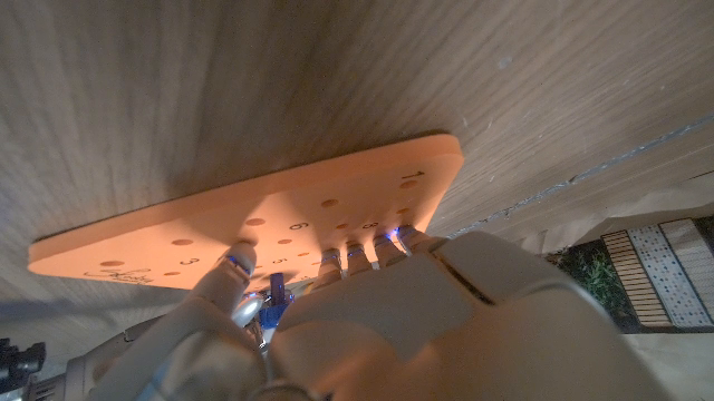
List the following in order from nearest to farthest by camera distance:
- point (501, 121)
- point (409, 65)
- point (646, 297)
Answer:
point (409, 65) → point (501, 121) → point (646, 297)

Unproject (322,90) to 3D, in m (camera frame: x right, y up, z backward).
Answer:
(-0.008, 0.031, -0.071)

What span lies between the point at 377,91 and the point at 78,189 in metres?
0.11

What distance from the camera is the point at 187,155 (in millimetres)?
82

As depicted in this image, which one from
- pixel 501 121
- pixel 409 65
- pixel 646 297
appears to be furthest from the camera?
pixel 646 297

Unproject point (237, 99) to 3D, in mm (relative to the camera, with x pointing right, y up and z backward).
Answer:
(-32, 27, -69)

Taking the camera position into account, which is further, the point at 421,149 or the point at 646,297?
the point at 646,297

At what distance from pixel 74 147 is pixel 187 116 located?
35 mm

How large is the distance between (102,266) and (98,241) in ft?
0.07

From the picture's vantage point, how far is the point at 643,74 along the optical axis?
9.0 centimetres

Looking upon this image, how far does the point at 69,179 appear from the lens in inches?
3.21

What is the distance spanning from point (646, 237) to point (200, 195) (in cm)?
58.0

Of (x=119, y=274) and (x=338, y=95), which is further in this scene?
(x=119, y=274)

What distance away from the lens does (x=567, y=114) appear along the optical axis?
0.337ft

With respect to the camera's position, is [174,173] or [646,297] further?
[646,297]

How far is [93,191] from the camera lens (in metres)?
0.09

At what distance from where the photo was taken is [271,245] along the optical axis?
0.399ft

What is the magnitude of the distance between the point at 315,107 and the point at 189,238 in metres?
0.07

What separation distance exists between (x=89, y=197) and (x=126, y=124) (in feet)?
0.14

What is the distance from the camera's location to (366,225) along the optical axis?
123 mm

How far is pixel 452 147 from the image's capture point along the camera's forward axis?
91 mm

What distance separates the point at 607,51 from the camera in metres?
0.08

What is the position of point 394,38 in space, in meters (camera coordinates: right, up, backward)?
(0.011, 0.039, -0.062)
